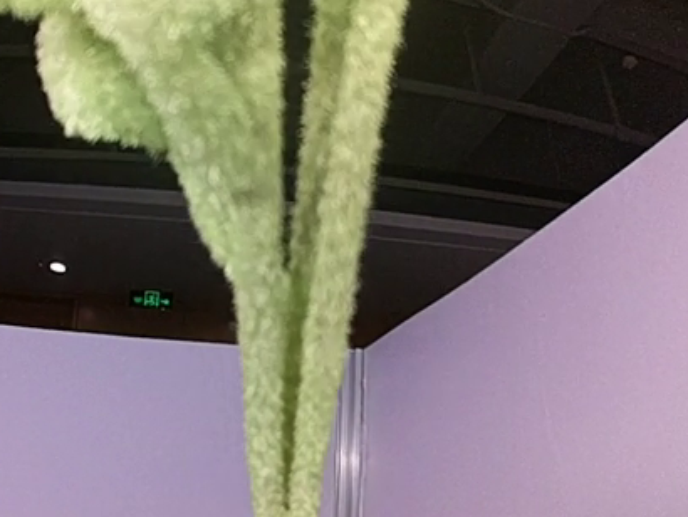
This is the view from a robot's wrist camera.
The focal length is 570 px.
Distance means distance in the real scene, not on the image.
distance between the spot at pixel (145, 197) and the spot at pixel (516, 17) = 195.8 cm
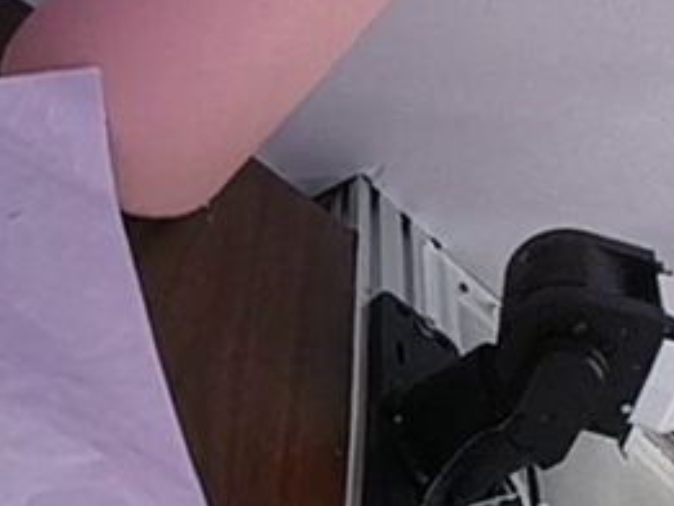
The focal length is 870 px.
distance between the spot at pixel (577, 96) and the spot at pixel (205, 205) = 26.8 cm
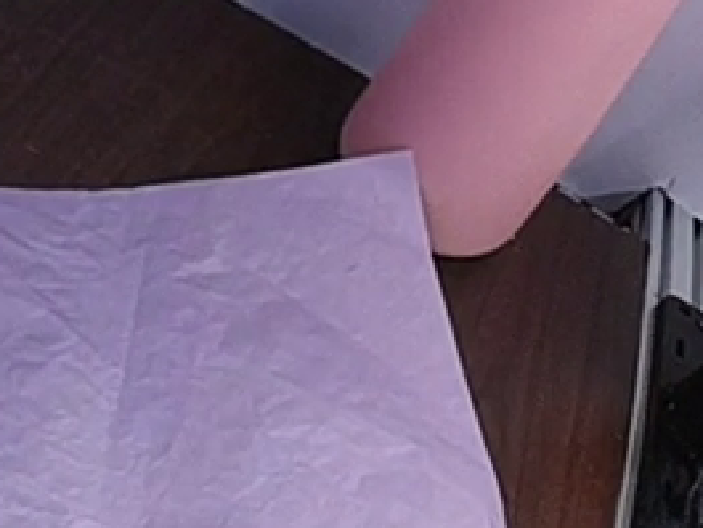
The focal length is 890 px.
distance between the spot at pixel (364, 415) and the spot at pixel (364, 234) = 9.8 cm
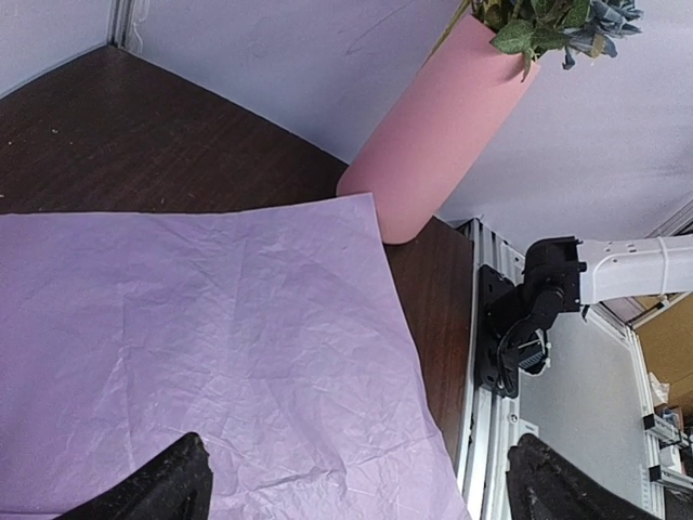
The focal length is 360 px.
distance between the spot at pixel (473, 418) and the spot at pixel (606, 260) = 22.8 cm
